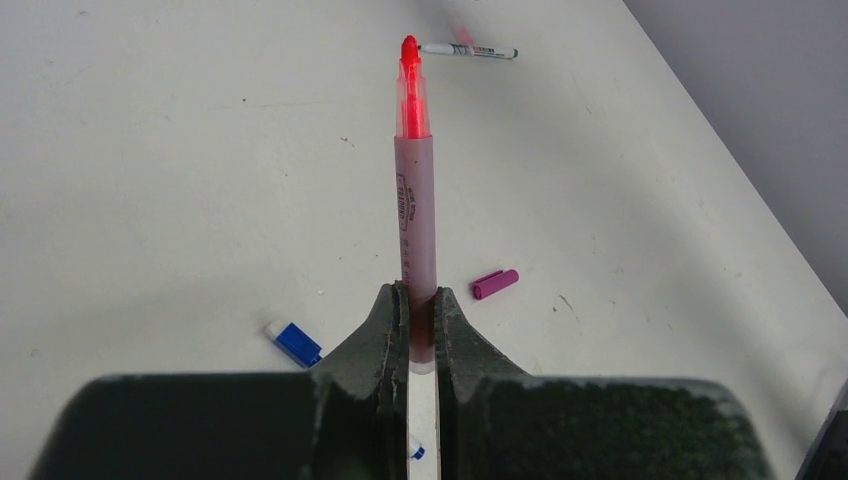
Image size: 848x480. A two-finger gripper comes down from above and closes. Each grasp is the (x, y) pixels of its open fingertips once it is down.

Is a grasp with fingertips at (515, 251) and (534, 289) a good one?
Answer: No

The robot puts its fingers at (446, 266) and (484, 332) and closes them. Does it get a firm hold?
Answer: No

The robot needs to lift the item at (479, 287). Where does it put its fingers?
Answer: [[481, 265], [503, 305]]

